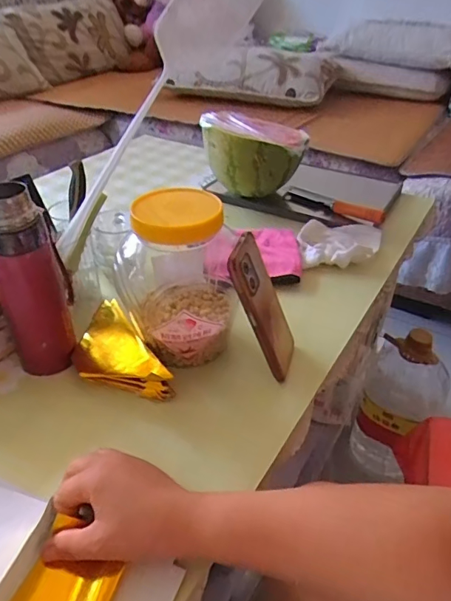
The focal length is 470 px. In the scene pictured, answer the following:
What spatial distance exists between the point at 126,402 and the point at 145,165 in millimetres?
660

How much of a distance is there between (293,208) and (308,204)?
2.9 cm

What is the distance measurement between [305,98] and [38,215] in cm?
134.9

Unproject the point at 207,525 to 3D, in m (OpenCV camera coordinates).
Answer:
(-0.013, 0.167, 0.345)

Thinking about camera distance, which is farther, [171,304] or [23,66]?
[23,66]

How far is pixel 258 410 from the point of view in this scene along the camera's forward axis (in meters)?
0.515

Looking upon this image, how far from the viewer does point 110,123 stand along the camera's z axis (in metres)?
1.625

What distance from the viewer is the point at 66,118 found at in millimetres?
1611

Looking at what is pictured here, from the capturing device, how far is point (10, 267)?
18.45 inches

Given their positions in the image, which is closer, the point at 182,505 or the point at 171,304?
the point at 182,505

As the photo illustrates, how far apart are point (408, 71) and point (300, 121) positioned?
45.6 centimetres

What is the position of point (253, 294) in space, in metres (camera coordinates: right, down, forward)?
(0.029, -0.006, 0.481)

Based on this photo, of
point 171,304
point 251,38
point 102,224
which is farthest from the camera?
point 251,38

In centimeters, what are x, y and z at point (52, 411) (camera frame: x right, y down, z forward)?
(-18.9, 12.2, 51.1)

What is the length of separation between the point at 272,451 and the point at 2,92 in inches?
70.62

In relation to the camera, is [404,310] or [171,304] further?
[404,310]

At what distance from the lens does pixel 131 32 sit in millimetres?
2147

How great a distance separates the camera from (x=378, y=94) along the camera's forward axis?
183.3cm

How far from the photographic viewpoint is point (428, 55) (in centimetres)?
176.4

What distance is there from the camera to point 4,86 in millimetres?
1749

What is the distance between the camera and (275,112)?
5.706ft

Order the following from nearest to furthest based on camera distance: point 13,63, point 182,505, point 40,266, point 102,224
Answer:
point 182,505 < point 40,266 < point 102,224 < point 13,63

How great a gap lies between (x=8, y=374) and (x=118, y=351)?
0.536ft
